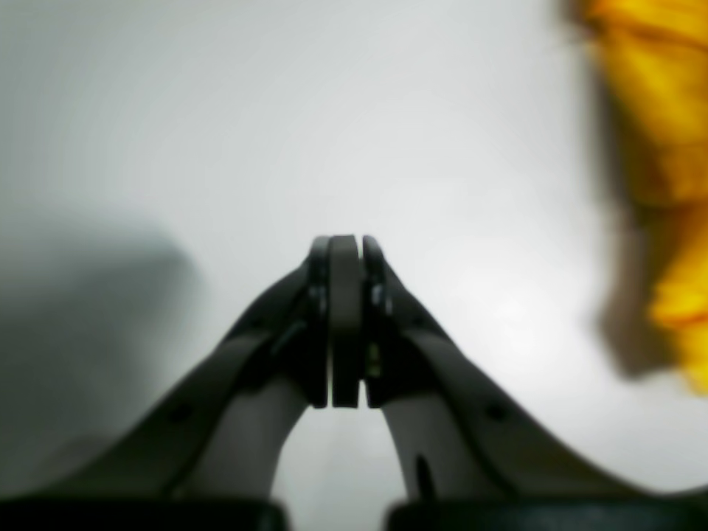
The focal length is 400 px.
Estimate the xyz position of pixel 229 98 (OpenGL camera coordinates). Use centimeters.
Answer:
(-6.1, 8.2, -19.5)

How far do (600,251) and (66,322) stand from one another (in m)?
0.260

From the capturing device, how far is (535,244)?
20.3 cm

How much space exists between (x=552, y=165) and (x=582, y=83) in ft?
0.158

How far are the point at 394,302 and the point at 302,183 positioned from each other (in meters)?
0.119

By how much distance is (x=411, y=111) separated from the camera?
0.203m

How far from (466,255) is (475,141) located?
2.30 inches

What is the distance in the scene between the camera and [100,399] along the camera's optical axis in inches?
6.98

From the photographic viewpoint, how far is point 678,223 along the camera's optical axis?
0.210 metres

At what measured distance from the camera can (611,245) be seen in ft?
0.680

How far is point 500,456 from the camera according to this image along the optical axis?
55 millimetres

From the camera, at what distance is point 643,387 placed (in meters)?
0.202

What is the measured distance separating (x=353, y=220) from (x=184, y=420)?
5.72 inches

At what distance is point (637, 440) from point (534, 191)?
5.24 inches

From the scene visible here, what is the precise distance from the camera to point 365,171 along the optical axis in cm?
19.8

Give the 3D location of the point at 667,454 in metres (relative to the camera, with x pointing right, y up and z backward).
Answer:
(0.155, -0.094, -0.200)

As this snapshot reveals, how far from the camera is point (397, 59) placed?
8.04 inches

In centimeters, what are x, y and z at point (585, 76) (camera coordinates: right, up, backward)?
(12.1, 9.9, -21.3)
